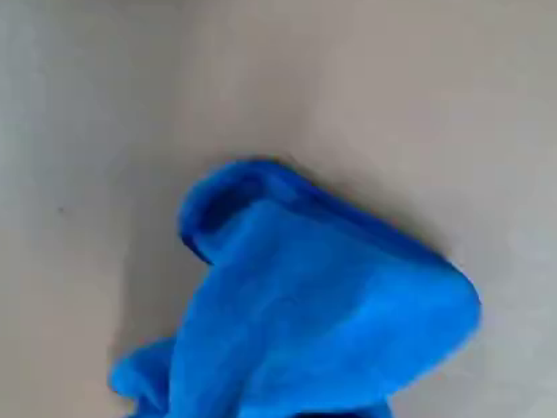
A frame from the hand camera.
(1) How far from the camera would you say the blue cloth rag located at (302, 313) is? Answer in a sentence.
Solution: The depth of the blue cloth rag located at (302, 313) is 15.6 cm.
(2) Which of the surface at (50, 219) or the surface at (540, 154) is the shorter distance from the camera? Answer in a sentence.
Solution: Looking at the surface at (50, 219) and the surface at (540, 154), what sits nearer the lens is the surface at (540, 154).
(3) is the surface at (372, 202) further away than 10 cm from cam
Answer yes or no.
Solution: yes
